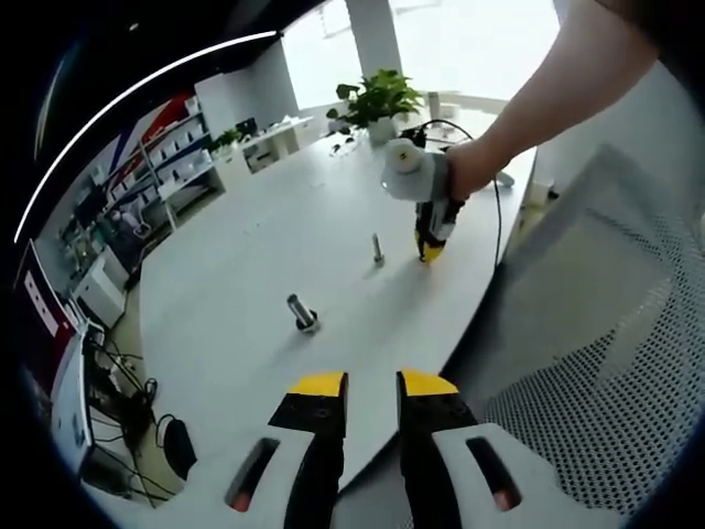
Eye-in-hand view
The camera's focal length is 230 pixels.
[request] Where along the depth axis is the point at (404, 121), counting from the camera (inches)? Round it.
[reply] 37 inches
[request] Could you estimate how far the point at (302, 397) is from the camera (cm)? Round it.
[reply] 8 centimetres
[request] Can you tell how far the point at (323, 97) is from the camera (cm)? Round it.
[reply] 315 centimetres
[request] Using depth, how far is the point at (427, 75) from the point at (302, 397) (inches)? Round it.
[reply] 116 inches
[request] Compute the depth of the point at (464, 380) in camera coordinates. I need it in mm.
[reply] 241 millimetres
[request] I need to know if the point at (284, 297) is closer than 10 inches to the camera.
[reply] no
